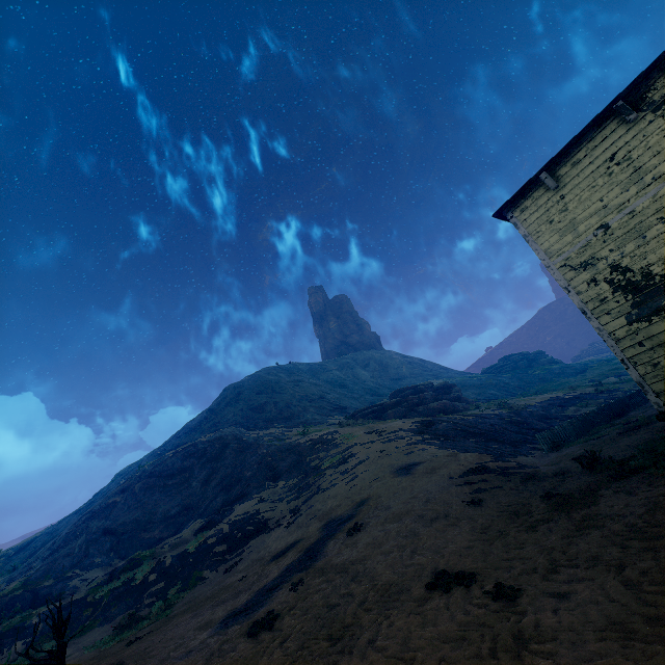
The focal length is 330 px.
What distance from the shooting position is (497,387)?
171ft

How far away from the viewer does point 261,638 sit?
600 cm

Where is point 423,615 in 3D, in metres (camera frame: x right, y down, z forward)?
(1.25, 3.89, 4.57)

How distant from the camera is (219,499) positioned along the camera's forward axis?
22859 millimetres

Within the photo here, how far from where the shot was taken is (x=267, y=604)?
25.3 feet

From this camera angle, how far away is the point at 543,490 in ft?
30.1

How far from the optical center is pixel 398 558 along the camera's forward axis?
7172 millimetres

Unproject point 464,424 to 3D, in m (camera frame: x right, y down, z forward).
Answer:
(9.08, 6.30, 22.80)

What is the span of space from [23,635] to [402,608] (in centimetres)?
2126

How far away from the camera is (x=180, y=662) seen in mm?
6516

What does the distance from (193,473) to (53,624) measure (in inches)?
834

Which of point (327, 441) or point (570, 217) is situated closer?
point (570, 217)

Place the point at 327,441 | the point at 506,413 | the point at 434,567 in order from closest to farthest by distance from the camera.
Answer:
the point at 434,567, the point at 327,441, the point at 506,413

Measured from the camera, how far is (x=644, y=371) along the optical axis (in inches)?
282

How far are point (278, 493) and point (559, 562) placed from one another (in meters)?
17.5

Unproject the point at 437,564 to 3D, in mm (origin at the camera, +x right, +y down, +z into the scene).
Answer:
(1963, 4322, 6188)

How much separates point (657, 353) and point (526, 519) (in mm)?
4468

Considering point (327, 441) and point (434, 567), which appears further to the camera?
point (327, 441)

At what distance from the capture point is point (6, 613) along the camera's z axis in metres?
18.7

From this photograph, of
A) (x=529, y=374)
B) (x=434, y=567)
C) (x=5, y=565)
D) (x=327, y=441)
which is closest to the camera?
(x=434, y=567)

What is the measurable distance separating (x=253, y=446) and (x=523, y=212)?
84.1ft

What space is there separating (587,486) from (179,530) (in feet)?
81.9
